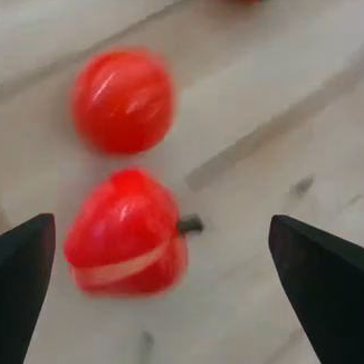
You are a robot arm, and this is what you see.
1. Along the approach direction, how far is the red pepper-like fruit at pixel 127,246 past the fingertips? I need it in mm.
35 millimetres.
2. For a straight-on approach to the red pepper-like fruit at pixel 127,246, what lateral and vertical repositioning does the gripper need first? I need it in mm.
12 millimetres left / 28 millimetres down.
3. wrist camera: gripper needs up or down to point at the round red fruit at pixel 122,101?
Up.
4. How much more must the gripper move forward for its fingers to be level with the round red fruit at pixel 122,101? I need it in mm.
70 millimetres.
